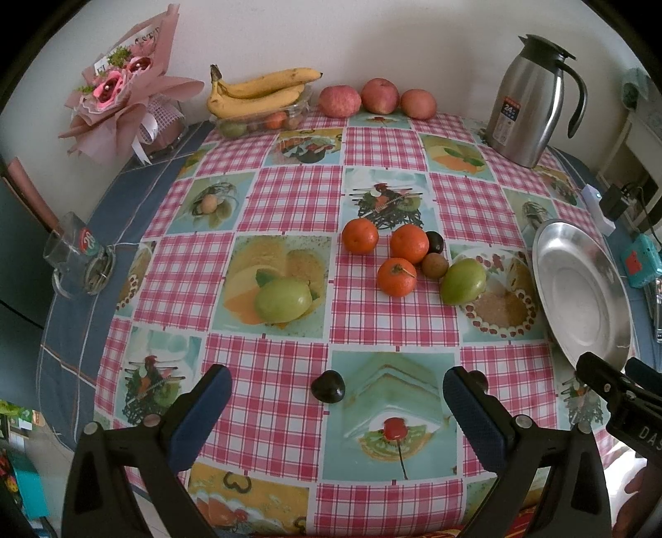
**Question:** Which is nearest the camera out of the counter @ [290, 199] and the green mango @ [462, 282]?
A. the counter B. the green mango
**Answer:** B

**Question:** What is the depth value of the dark plum @ [328, 386]?
A. 67.8 cm B. 36.1 cm C. 19.2 cm D. 127.4 cm
**Answer:** C

**Question:** Give me the direct distance from the surface at [396, 350] to the green mango @ [462, 282].
A. 8.8 cm B. 2.2 cm C. 5.6 cm D. 3.5 cm
**Answer:** A

**Question:** From where the camera stands, is the brown fruit @ [435, 266] or the surface at [344, 446] closer?
A. the surface at [344, 446] B. the brown fruit @ [435, 266]
**Answer:** A

**Question:** Report the depth value at the surface at [416, 503].
A. 14.8 cm B. 4.7 cm C. 8.3 cm D. 2.6 cm
**Answer:** A

**Question:** How much farther off is the surface at [124, 286] than the surface at [396, 350]?
A. 7.3 cm B. 2.7 cm C. 1.7 cm D. 4.4 cm
**Answer:** D

